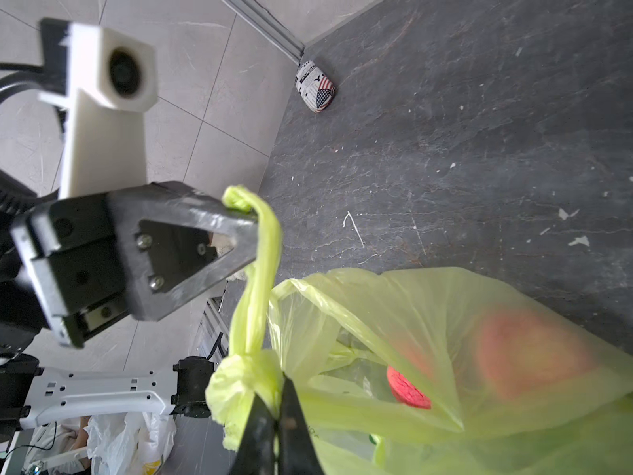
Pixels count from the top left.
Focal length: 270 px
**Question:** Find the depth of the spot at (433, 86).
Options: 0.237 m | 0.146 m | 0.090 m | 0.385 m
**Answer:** 0.385 m

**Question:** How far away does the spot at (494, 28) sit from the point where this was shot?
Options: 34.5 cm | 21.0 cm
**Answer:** 34.5 cm

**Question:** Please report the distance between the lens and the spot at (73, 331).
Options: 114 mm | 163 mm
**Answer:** 114 mm

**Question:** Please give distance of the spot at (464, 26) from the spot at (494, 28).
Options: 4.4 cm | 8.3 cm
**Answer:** 4.4 cm

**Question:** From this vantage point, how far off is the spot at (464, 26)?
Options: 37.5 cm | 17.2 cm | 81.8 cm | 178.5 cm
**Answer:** 37.5 cm

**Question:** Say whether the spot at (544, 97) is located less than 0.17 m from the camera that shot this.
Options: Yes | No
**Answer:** No

